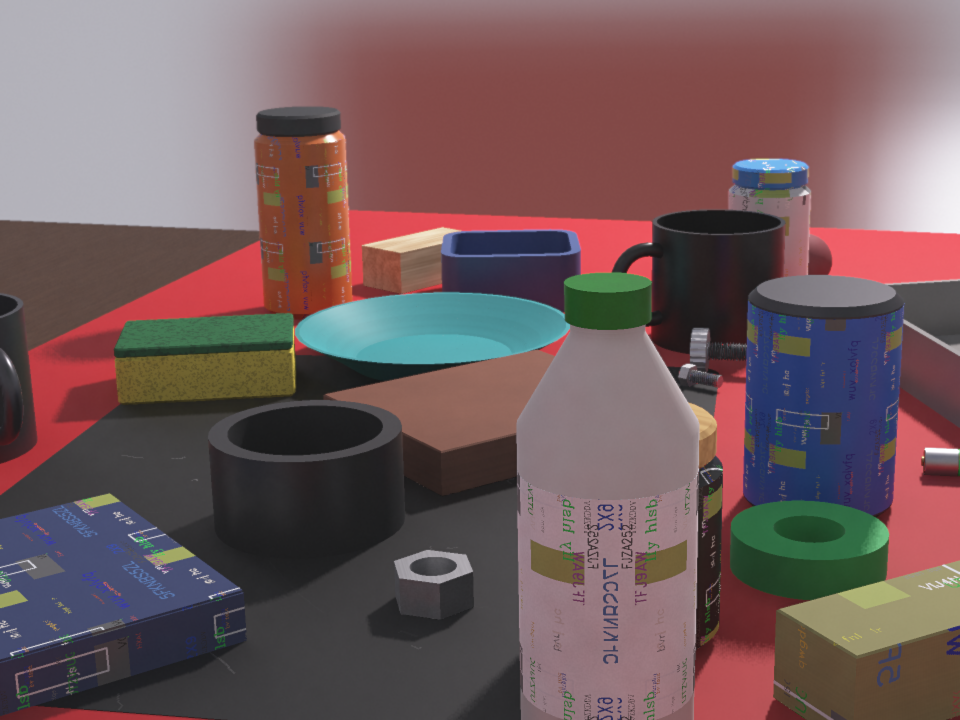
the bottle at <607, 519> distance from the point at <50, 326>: 4324 millimetres.
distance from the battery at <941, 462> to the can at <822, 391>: 118 millimetres.
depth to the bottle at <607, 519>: 525 millimetres.
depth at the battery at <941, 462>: 812 millimetres.
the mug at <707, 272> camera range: 1029 millimetres.
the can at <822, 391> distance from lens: 733 millimetres.
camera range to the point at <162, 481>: 834 millimetres.
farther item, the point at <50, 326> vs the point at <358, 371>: The point at <50, 326>.
